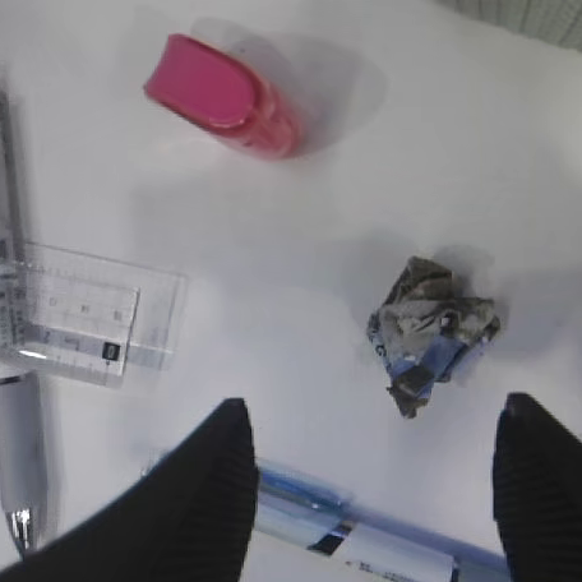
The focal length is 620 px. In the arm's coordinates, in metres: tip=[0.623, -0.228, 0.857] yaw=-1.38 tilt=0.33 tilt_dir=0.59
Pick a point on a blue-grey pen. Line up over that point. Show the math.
Blue-grey pen: at (13, 398)
Where the gripper would land: (388, 358)
Offset right in the picture ≈ -0.114 m
Offset up in the picture ≈ -0.018 m
Picture right, in the arm's axes = (cos(yaw), sin(yaw)) = (cos(-1.38), sin(-1.38)) = (0.190, -0.982)
Picture up, in the arm's axes = (-sin(yaw), cos(yaw)) = (0.982, 0.190)
Move = offset right × picture right + offset up × picture up = -0.114 × (0.190, -0.982) + (-0.018) × (0.982, 0.190) = (-0.039, 0.109) m
Goal = tip + move = (0.623, -0.228) + (-0.039, 0.109) = (0.584, -0.119) m
Distance to move = √((-0.039)² + 0.109²) = 0.116 m
Lined up before moving (within 0.02 m)? 0.116 ≥ 0.02, so no
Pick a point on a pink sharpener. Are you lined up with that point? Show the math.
Pink sharpener: at (198, 82)
Where the gripper would land: (388, 358)
Offset right in the picture ≈ -0.047 m
Offset up in the picture ≈ 0.070 m
Picture right, in the arm's axes = (cos(yaw), sin(yaw)) = (cos(-1.38), sin(-1.38)) = (0.190, -0.982)
Picture up, in the arm's axes = (-sin(yaw), cos(yaw)) = (0.982, 0.190)
Move = offset right × picture right + offset up × picture up = -0.047 × (0.190, -0.982) + 0.070 × (0.982, 0.190) = (0.060, 0.059) m
Goal = tip + move = (0.623, -0.228) + (0.060, 0.059) = (0.683, -0.169) m
Distance to move = √(0.060² + 0.059²) = 0.084 m
Lined up (within 0.02 m)? 0.084 ≥ 0.02, so no
